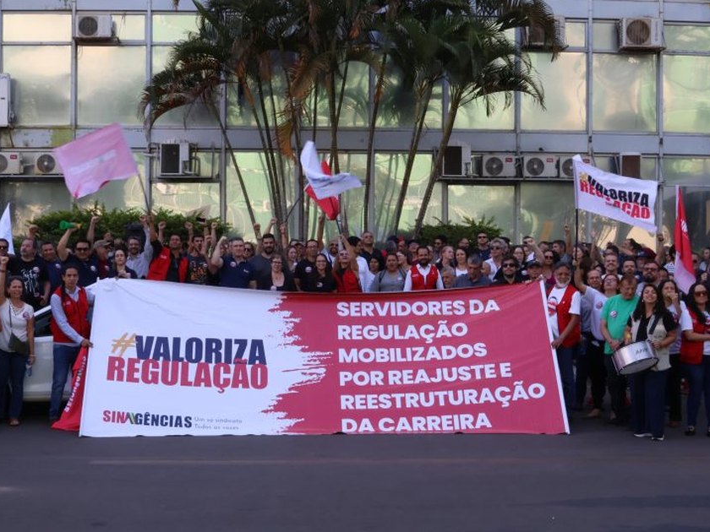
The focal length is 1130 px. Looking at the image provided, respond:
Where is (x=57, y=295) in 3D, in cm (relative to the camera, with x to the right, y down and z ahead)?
(-327, 32, 1231)

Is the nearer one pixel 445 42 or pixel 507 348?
pixel 507 348

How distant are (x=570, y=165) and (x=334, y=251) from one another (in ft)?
33.9

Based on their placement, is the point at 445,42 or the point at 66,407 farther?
the point at 445,42

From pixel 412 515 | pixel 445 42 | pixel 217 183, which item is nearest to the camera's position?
pixel 412 515

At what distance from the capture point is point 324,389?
38.8 ft

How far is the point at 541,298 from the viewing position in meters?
12.3

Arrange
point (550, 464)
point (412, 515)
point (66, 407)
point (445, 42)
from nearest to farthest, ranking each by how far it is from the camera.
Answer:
point (412, 515) → point (550, 464) → point (66, 407) → point (445, 42)

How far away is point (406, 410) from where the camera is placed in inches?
466

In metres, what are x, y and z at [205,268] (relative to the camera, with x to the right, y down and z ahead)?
(-1.90, 0.03, 14.36)

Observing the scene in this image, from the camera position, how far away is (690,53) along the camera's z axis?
2532 centimetres

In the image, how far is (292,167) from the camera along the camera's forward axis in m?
23.8

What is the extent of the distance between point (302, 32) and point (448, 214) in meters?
6.00

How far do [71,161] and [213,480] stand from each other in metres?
5.68

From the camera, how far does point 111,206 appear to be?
2395 cm

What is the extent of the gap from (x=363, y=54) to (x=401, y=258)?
288 inches

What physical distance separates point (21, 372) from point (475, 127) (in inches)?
574

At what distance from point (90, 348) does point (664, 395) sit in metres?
6.19

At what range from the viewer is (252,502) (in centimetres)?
837

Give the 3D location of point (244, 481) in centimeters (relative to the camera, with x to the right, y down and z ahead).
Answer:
(-89, 174, 912)

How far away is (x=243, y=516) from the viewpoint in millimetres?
7897

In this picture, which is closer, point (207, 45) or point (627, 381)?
point (627, 381)

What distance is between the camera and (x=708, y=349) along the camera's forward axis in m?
12.4
